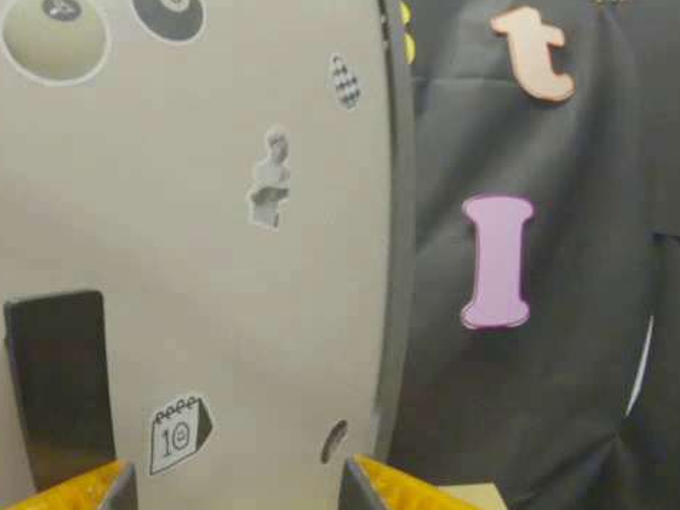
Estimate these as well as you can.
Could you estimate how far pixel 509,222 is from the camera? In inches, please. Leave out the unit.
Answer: 37.4
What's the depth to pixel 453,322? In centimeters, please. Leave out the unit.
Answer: 97.1
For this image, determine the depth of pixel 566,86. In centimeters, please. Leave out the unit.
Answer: 93.5
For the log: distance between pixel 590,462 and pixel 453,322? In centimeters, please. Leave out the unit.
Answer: 64.4
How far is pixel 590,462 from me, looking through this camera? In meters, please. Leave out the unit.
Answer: 1.016
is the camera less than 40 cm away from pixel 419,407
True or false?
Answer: False
